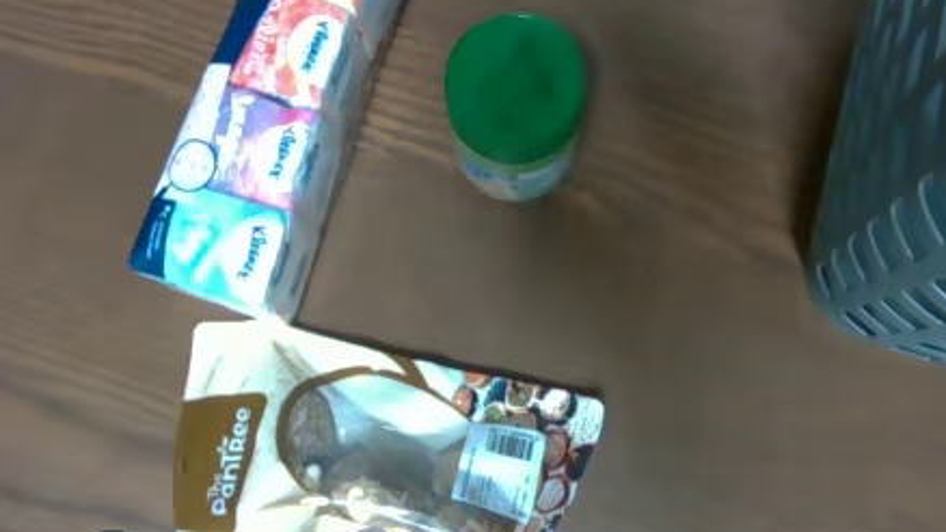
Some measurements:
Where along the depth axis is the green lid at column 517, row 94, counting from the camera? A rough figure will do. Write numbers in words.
Three hundred twenty-four millimetres

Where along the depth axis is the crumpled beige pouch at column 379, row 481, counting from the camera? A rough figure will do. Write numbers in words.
Three hundred thirty-four millimetres

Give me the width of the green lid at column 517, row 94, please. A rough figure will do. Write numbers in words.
Sixty-four millimetres

